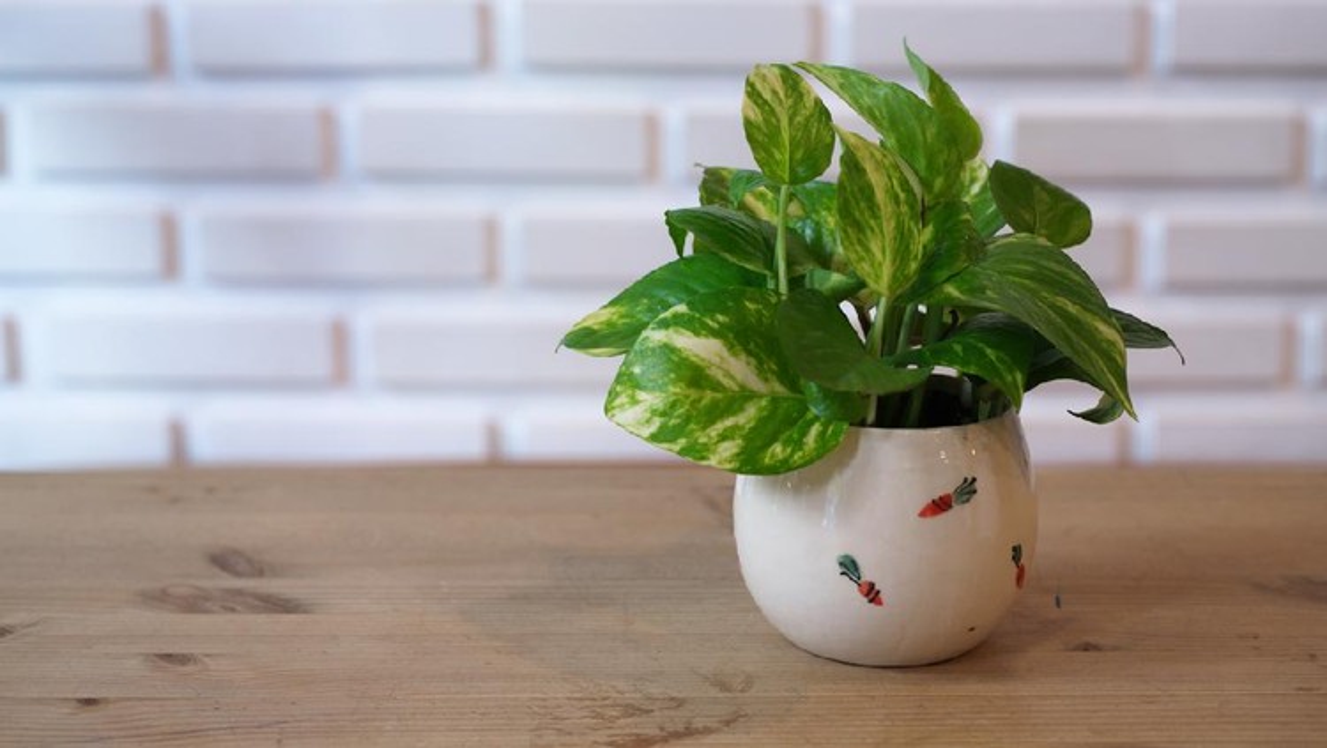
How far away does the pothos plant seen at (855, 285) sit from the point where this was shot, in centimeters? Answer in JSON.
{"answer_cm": 84.5}
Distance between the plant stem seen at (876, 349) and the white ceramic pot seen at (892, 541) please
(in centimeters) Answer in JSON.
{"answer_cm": 7.3}
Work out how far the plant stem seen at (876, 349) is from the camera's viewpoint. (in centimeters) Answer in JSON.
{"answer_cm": 83.7}
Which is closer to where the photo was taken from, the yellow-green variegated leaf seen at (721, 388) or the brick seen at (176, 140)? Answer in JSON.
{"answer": "yellow-green variegated leaf"}
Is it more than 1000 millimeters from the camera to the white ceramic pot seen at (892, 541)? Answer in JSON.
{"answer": false}
